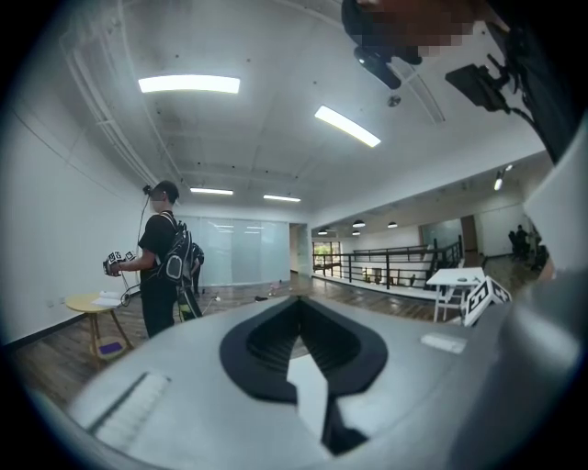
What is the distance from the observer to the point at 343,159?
3.468m

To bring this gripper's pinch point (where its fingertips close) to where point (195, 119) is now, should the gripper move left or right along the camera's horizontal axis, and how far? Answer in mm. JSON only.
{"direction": "left", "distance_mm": 1947}

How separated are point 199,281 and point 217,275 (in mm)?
582

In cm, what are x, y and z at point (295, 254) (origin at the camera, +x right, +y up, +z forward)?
(-0.6, -100.2, 595.1)

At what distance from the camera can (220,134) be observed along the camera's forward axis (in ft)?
7.906

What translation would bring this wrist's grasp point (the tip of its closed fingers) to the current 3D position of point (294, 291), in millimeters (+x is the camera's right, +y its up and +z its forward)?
(-36, -1547, 3416)

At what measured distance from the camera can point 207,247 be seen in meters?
3.950

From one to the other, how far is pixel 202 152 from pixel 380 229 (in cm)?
613.0

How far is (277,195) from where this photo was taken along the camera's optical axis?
13.076ft

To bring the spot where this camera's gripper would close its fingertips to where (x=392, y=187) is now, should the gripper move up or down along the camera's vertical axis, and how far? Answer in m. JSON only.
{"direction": "up", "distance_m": 1.026}

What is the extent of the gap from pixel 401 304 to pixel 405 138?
11.079 ft

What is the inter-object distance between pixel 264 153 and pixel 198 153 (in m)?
1.698

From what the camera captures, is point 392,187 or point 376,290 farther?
point 376,290

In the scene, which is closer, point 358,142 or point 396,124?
point 396,124

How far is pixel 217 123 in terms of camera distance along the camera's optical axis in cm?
211.0

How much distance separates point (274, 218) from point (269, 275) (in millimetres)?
2077

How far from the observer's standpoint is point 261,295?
10.534 feet

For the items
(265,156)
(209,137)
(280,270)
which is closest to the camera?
(209,137)

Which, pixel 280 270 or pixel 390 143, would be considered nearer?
pixel 390 143

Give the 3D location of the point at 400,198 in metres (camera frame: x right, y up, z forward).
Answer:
(2.202, 0.697, 2.478)

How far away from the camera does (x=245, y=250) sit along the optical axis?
174.65 inches

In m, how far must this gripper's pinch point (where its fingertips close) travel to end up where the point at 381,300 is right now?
3.127

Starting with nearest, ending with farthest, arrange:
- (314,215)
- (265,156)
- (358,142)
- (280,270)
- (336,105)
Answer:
(336,105) < (358,142) < (265,156) < (280,270) < (314,215)

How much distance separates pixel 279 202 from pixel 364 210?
306.5 cm

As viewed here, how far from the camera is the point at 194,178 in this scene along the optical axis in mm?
3590

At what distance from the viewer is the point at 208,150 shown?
2.791 metres

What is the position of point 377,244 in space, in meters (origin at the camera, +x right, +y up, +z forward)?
(3.060, -0.487, 4.754)
